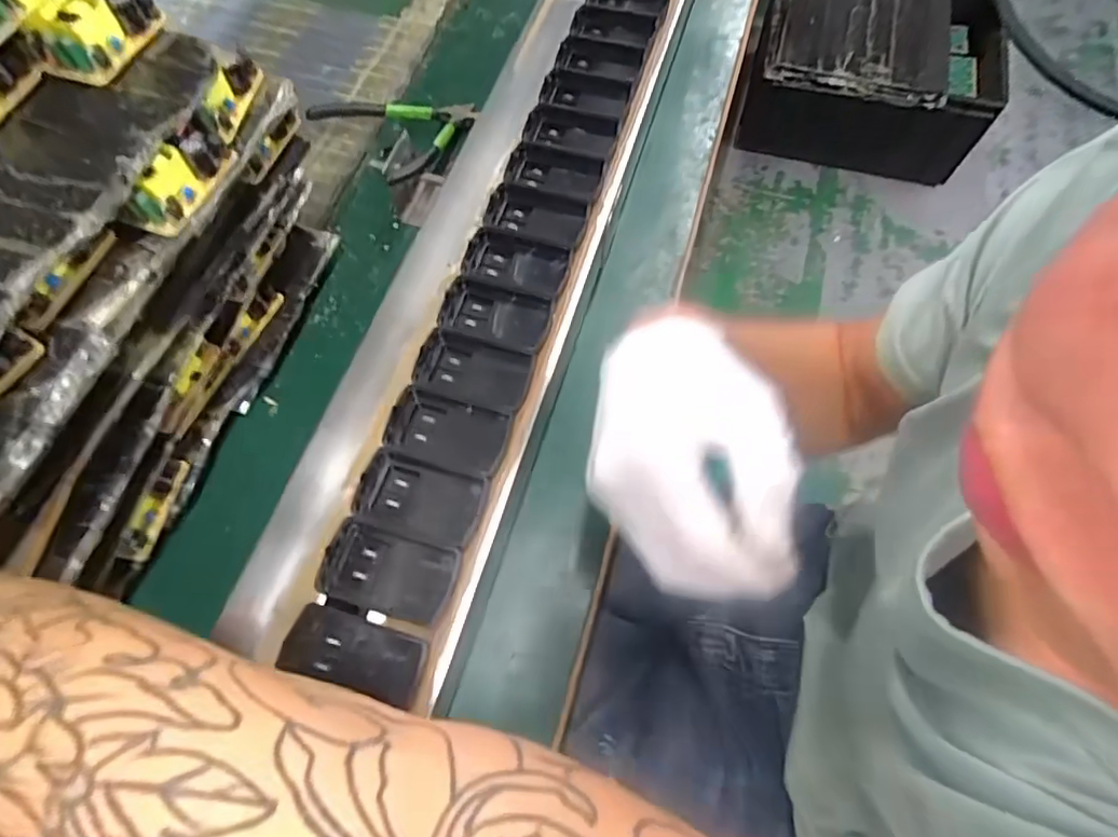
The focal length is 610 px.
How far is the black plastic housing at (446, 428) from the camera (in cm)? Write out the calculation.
Endpoints: (389, 419), (503, 452)
Actual size ≈ 7.0 cm
Size in pixels = √((503 - 389)² + (452 - 419)²) = 119 px
Depth = focal length · actual size / size in pixels = 610 · 7.0 / 119 = 35.9 cm
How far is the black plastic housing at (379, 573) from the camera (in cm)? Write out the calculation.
Endpoints: (325, 552), (451, 592)
Actual size ≈ 7.1 cm
Size in pixels = √((451 - 325)² + (592 - 552)²) = 132 px
Depth = focal length · actual size / size in pixels = 610 · 7.1 / 132 = 32.8 cm
